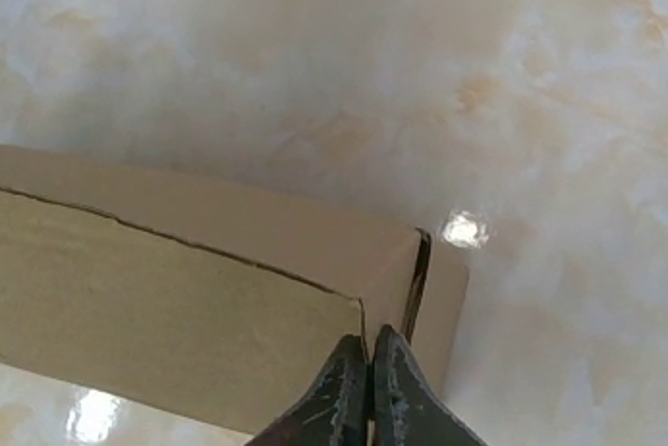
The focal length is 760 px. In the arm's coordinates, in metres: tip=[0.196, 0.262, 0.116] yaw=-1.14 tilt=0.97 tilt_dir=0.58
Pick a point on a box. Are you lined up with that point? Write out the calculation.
Box: at (184, 294)
Spot straight below the gripper: (440, 334)
Gap right in the picture ≈ -0.046 m
Gap up in the picture ≈ 0.011 m
Picture right, in the arm's axes = (cos(yaw), sin(yaw)) = (cos(-1.14), sin(-1.14)) = (0.418, -0.909)
Picture up, in the arm's axes = (-sin(yaw), cos(yaw)) = (0.909, 0.418)
Move = gap right × picture right + gap up × picture up = -0.046 × (0.418, -0.909) + 0.011 × (0.909, 0.418) = (-0.009, 0.046) m
Goal = tip + move = (0.196, 0.262) + (-0.009, 0.046) = (0.187, 0.308) m
Distance to move = √((-0.009)² + 0.046²) = 0.047 m
Lined up (within 0.02 m)? 0.047 ≥ 0.02, so no
